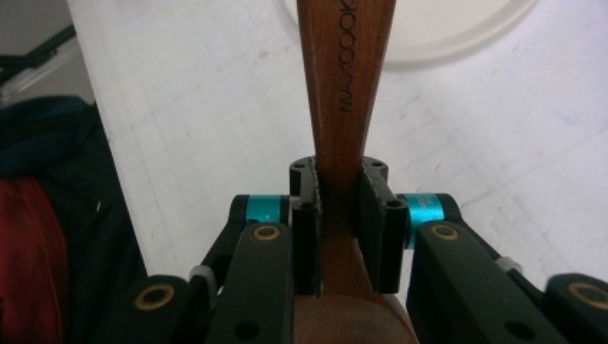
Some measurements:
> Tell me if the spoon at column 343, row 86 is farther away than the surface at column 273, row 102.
no
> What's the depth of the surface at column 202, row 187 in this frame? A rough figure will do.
24 centimeters
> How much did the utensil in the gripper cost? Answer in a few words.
Can't tell from the photo.
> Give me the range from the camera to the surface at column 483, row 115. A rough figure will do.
20 centimeters
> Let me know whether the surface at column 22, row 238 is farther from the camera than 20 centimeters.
yes
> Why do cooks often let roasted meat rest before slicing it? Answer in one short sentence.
Resting helps the meat keep more of its juices when it is cut.
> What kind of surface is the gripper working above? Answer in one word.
Table
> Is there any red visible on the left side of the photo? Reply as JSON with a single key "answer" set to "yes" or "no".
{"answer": "yes"}
